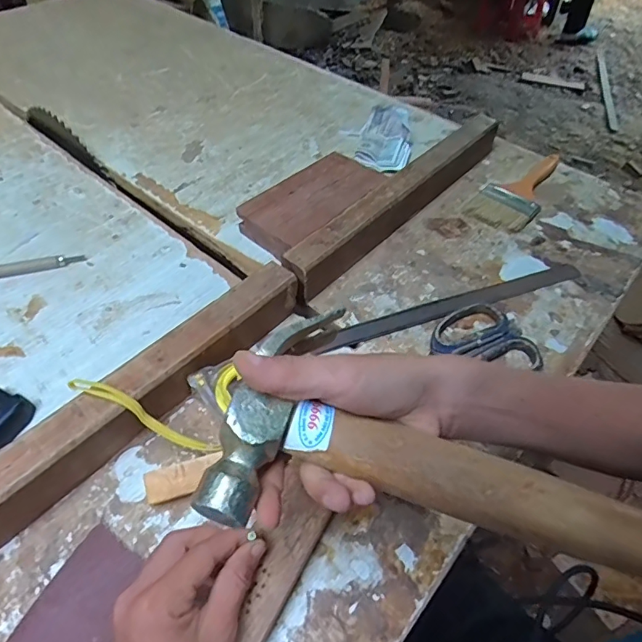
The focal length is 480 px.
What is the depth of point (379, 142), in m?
0.617
